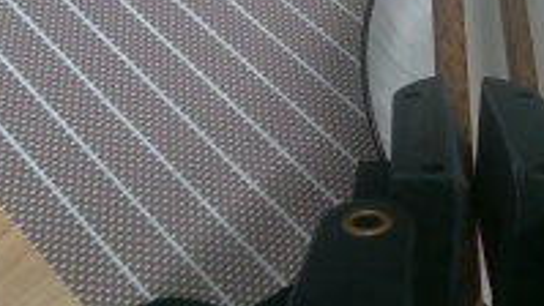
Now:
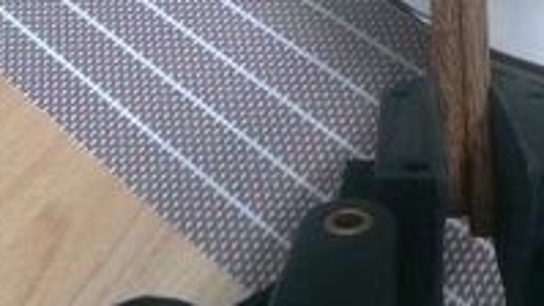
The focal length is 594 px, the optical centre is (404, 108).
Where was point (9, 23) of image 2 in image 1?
[56, 198]
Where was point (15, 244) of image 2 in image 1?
out of view
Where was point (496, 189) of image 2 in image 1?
on the gripper
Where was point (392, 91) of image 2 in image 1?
on the gripper
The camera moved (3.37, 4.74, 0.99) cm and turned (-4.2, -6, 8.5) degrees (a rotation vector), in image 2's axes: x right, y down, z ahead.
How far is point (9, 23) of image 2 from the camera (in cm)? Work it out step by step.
Same point in image 1: (56, 198)
Lens distortion: small
With the camera's turn undone = (56, 198) rotated by (4.2, 6, -8.5) degrees = (151, 193)
Disparity in y = 193 - 23 = 170 px
Pixels from centre = 193 - 108 = 85 px
Depth = (focal length * move down - pixels from centre * move ahead) / disparity = (594 * 4.74 - 85 * 0.99) / 170 = (2815.56 - 84.15) / 170 = 2731.41 / 170 = 16.1 cm
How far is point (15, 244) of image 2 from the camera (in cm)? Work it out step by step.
Same point in image 1: out of view, so can't triangulate
Depth by eye: about 13.0 cm
